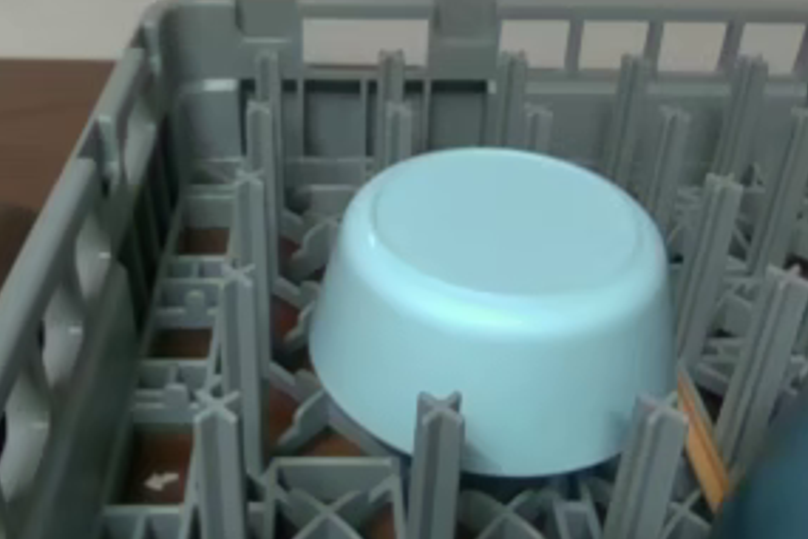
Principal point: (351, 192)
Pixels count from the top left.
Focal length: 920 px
camera frame is x forward, y left, z up. where is the cup, in metres?
(0.243, -0.040, -0.031)

